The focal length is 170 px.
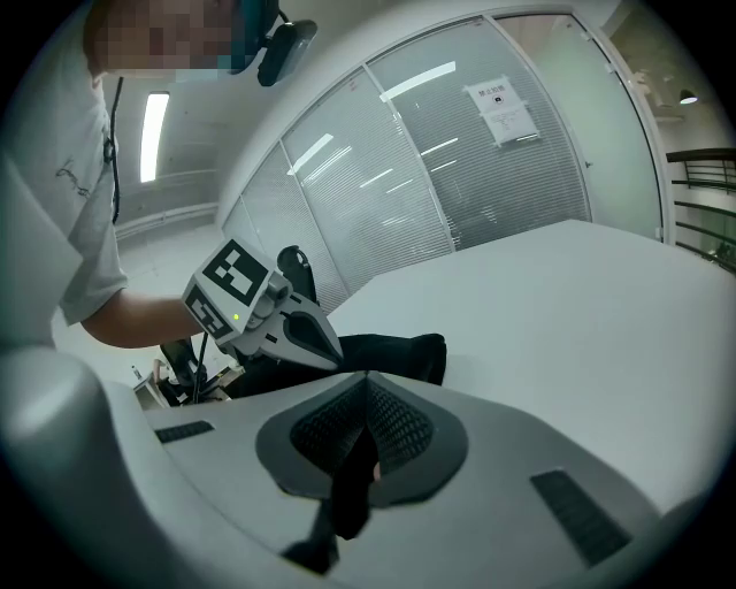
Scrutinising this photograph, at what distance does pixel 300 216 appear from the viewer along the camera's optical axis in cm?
148.2

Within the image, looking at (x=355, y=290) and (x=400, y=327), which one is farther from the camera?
(x=355, y=290)

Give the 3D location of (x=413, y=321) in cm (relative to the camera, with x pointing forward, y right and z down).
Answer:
(34.2, 8.4, 5.8)

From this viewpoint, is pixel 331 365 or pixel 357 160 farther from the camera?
pixel 357 160

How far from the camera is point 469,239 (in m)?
1.02

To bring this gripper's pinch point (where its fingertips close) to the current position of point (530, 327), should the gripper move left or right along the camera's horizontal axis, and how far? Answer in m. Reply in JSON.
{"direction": "right", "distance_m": 0.216}

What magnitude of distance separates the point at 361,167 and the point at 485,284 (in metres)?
1.21

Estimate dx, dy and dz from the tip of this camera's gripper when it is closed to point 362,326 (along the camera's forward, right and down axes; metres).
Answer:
(0.313, -0.014, 0.028)

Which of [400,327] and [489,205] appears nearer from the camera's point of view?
[400,327]

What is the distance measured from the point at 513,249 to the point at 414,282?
13.05 inches

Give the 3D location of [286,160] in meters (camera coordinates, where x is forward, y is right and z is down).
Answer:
(1.292, -0.777, -1.220)

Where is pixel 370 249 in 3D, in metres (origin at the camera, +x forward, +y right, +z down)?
(1.342, -0.003, -0.342)

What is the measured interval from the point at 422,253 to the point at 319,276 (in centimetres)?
100.3

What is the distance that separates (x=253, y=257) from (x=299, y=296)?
82mm

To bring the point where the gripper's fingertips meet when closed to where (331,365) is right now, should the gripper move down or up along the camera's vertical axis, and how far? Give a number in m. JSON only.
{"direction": "down", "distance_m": 0.034}

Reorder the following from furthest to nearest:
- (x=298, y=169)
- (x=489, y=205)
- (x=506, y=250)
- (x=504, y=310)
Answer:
(x=298, y=169)
(x=489, y=205)
(x=506, y=250)
(x=504, y=310)

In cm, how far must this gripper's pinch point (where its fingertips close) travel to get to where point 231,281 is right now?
13.8

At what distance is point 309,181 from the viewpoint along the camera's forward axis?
51.14 inches

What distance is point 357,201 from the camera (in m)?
1.23

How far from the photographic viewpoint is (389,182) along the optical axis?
1.08m

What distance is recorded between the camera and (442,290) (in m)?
0.41

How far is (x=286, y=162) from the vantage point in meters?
1.30

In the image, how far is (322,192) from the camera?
1.30 m

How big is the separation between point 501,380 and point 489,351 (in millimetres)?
48

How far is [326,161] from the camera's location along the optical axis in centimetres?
117.4

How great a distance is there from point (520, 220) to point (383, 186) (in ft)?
3.00

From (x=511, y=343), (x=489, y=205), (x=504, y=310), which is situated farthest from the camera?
(x=489, y=205)
